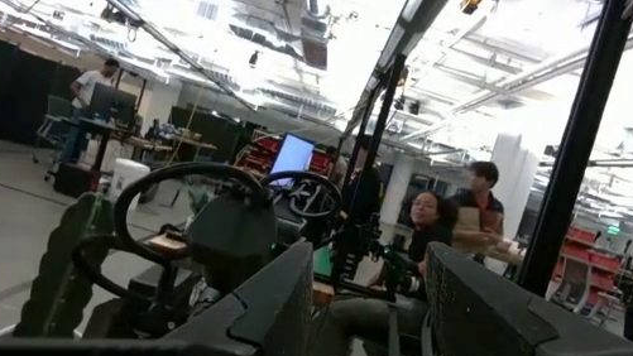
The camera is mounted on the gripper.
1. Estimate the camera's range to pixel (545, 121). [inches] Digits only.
178.9
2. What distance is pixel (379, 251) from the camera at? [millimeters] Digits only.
1934
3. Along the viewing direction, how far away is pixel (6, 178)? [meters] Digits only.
5.179
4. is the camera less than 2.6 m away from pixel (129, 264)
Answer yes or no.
no
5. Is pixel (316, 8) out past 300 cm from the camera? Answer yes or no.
yes
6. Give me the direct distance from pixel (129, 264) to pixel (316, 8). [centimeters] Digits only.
297.5
